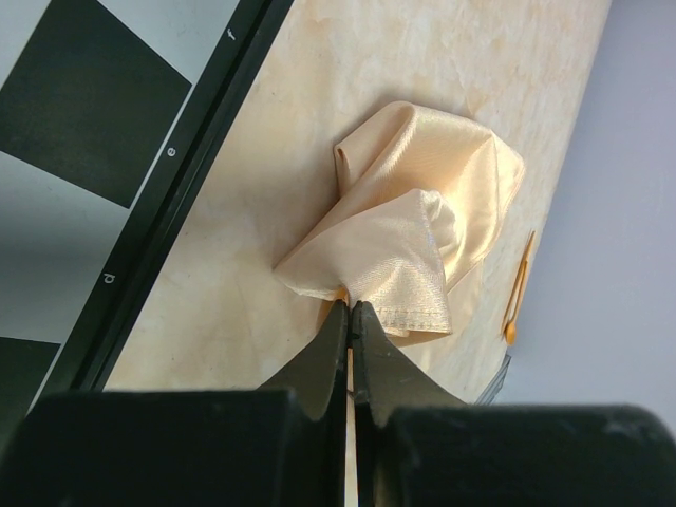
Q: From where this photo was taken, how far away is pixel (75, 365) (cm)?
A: That's 11.5 centimetres.
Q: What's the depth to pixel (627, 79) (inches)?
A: Around 30.0 inches.
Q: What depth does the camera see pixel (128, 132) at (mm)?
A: Depth: 107 millimetres.
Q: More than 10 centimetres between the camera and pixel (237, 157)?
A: Yes
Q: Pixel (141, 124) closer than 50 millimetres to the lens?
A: No
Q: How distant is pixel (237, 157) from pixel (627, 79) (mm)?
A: Roughly 843 millimetres.
